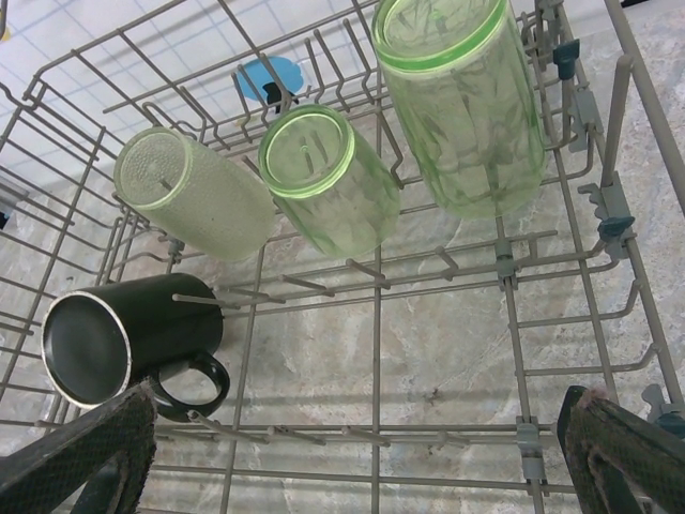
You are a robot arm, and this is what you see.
(1) The dark mug located at (x=123, y=341) — how far ahead of the fingertips along the approach axis?
Solution: Approximately 142 mm.
(2) Determine the left-right offset of the dark mug located at (x=123, y=341) from the fingertips.
Solution: Left 145 mm.
